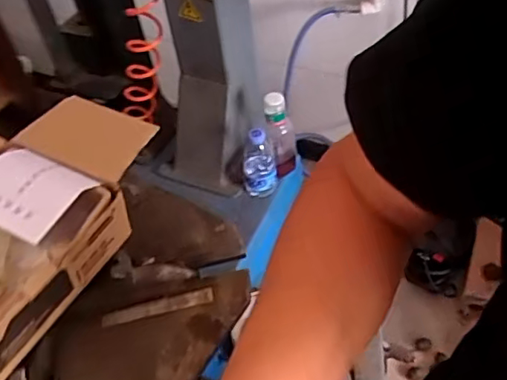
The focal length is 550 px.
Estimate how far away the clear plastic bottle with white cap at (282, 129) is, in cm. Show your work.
Edge pixels: (272, 92), (290, 172)
True size ≈ 17.0 cm
Size in the image = √((290 - 272)² + (172 - 92)²) = 82 px
Depth = focal length × true size / size in the image = 550 × 17.0 / 82 = 114.0 cm
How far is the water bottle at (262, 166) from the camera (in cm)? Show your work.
Edge pixels: (254, 127), (262, 196)
True size ≈ 14.4 cm
Size in the image = √((262 - 254)² + (196 - 127)²) = 69 px
Depth = focal length × true size / size in the image = 550 × 14.4 / 69 = 114.8 cm
